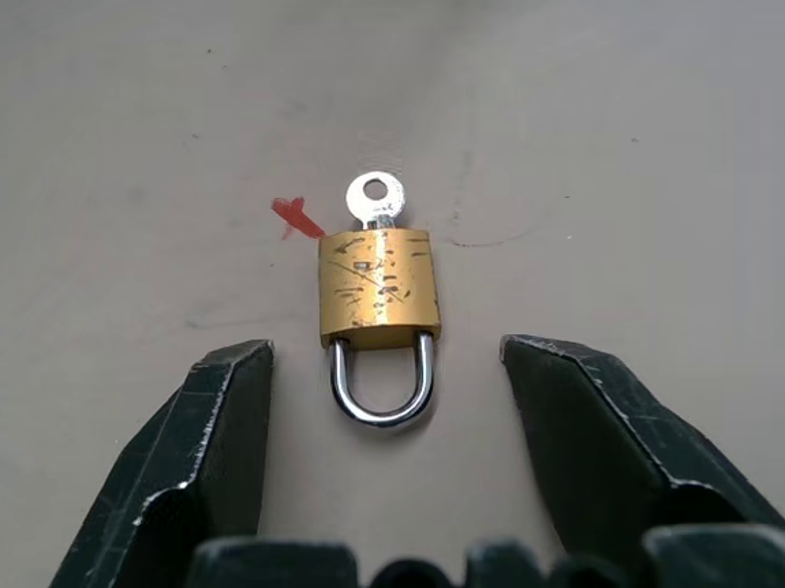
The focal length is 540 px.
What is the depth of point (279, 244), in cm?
12.0
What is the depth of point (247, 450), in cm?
8.4
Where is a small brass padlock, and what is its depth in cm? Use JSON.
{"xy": [377, 287], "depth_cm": 10.3}
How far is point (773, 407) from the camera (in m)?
0.098
